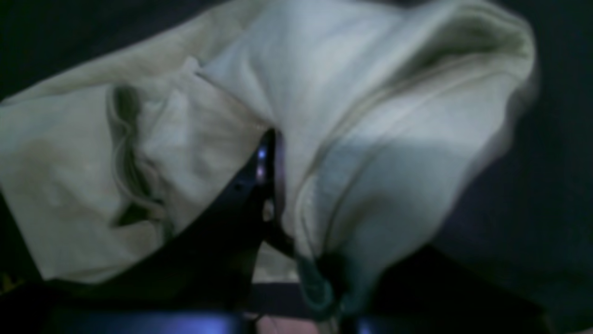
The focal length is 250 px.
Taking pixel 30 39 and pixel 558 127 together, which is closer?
pixel 558 127

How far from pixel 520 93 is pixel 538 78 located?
1.2 centimetres

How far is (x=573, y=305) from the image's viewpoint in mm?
172

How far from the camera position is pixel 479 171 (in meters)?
0.171

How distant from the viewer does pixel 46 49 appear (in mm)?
235

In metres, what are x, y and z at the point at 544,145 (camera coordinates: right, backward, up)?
(0.157, -0.159, 0.014)

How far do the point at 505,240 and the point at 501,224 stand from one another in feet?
0.040

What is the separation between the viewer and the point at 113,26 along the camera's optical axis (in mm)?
212

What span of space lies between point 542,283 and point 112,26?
15.15 inches

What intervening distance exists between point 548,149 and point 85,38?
36.6cm

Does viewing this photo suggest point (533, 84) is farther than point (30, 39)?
No

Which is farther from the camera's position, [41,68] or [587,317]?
[41,68]

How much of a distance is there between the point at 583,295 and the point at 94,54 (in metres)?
0.422

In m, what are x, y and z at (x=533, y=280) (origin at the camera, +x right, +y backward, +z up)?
(0.166, -0.175, -0.079)

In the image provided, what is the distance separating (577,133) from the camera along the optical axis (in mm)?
153

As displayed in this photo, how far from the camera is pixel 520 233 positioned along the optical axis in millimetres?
173

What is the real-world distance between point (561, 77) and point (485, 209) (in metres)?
0.092

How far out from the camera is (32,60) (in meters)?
0.242

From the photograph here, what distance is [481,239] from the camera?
0.588 feet

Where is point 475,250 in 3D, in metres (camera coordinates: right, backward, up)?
(0.128, -0.181, -0.060)

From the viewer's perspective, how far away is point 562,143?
0.514ft
